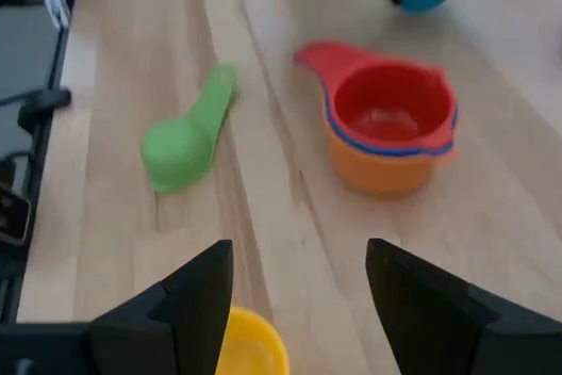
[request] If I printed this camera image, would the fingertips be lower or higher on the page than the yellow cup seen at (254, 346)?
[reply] Higher
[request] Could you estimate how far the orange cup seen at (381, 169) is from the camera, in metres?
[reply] 0.211m
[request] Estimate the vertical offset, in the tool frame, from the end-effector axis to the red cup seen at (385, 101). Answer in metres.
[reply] Up 0.031m
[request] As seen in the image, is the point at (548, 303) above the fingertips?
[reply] No
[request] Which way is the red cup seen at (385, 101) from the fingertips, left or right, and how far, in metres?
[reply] Right 0.076m
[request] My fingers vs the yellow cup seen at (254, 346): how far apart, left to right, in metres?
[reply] Left 0.017m
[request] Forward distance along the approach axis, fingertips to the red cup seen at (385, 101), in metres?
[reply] 0.160m
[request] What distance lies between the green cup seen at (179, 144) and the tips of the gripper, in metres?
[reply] 0.185m
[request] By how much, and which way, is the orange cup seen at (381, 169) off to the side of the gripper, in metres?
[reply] Right 0.060m
